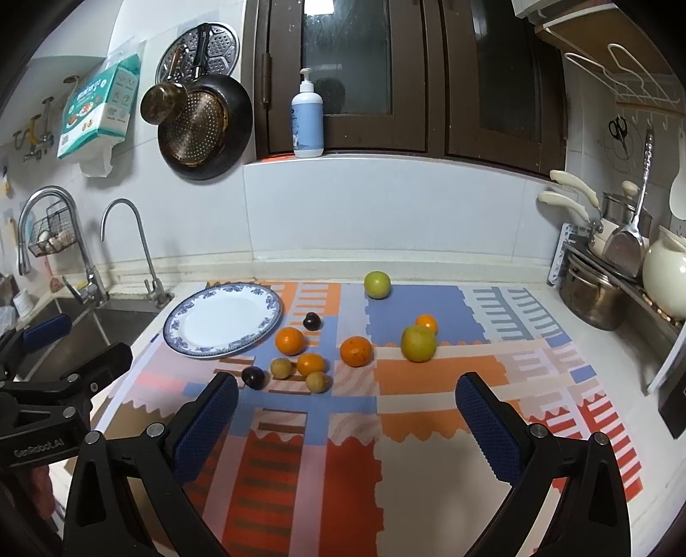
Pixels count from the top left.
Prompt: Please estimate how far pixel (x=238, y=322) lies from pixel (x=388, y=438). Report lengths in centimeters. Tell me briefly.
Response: Around 30.1 cm.

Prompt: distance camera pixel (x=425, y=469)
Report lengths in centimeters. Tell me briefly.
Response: 20.9 cm.

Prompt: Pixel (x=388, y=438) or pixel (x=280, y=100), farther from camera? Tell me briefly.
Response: Pixel (x=280, y=100) is the farther one.

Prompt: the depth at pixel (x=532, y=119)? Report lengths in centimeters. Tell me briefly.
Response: Its depth is about 41.1 cm.

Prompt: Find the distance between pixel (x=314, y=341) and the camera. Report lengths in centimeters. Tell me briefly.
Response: Roughly 38.3 cm.

